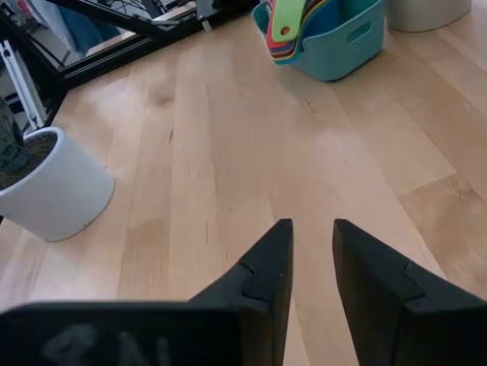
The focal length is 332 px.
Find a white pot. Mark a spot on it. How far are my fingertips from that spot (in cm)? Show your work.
Where the fingertips would meet: at (316, 240), depth ≈ 10.9 cm
White pot: at (44, 188), depth ≈ 29.5 cm
Ahead = object depth - fingertip depth = 29.5 - 10.9 = 18.6 cm
Right of the fingertips ≈ -22.7 cm
Down from the fingertips ≈ -1.4 cm
Straight-line distance = sqrt(ahead^2 + right^2 + down^2) = sqrt(18.6^2 + (-22.7)^2 + (-1.4)^2) = 29.4 cm
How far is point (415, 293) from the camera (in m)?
0.06
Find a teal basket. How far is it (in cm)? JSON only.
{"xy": [345, 50], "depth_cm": 33.3}
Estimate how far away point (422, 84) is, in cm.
31.0
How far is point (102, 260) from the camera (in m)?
0.29
